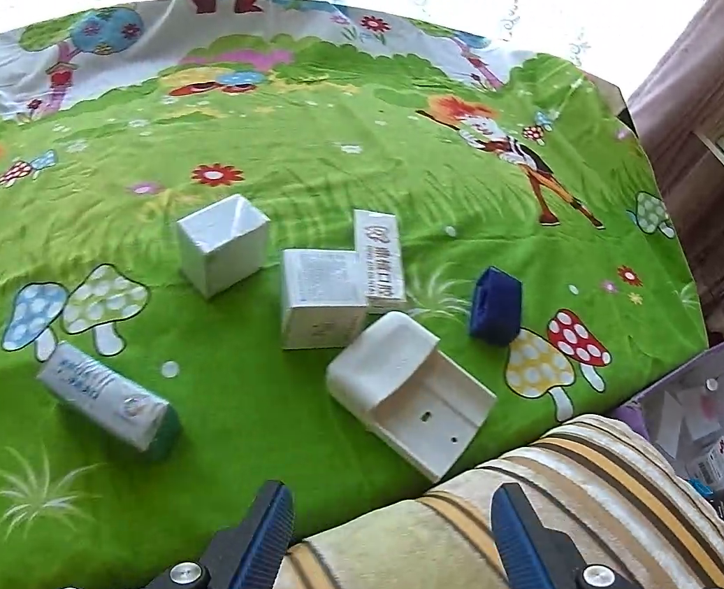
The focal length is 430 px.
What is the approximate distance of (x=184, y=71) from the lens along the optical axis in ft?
1.445

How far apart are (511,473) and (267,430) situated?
12.4 cm

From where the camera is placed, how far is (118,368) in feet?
0.670

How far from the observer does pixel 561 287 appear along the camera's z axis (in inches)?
13.32

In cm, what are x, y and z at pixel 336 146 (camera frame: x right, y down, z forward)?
(-2.4, -13.7, 38.1)

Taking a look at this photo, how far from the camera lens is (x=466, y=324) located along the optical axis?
0.928ft

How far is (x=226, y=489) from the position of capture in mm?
183

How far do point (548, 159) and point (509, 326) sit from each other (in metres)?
0.338

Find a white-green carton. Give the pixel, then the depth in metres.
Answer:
[107, 401], 0.164 metres

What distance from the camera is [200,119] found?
369mm

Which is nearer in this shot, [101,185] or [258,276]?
[258,276]

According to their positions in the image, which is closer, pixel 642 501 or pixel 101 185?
pixel 642 501

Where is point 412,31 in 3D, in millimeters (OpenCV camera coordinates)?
(71, -426, 596)

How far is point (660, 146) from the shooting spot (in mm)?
862

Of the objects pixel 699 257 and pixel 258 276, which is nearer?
pixel 258 276

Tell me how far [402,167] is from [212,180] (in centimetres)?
16.6

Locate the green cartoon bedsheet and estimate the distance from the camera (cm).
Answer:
(272, 124), 38.5 cm

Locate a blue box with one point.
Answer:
(495, 306)

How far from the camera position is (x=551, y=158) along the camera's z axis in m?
0.504

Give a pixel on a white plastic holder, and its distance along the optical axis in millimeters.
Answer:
(411, 387), 233 millimeters

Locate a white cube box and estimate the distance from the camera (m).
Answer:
(223,243), 0.223 m

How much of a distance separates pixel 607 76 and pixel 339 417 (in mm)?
1054
